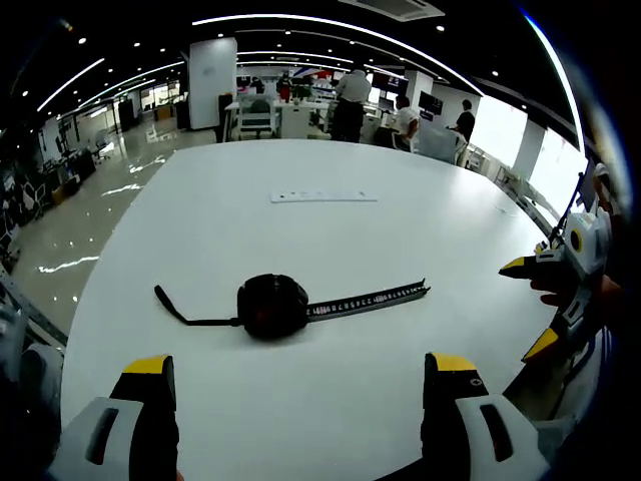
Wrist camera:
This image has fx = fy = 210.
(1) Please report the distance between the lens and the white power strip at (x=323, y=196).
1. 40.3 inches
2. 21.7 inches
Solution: 2
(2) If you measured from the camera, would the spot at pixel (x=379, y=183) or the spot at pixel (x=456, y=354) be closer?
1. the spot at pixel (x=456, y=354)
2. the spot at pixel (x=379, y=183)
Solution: 1
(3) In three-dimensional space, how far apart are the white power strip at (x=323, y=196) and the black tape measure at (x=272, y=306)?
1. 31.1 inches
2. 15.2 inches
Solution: 2
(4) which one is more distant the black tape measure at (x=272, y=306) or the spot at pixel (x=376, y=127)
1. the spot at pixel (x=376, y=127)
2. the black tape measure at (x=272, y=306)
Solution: 1
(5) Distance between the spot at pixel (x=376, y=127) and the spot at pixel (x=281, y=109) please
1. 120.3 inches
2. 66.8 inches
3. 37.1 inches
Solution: 2
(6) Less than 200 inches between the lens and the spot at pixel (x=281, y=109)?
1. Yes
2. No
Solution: 1
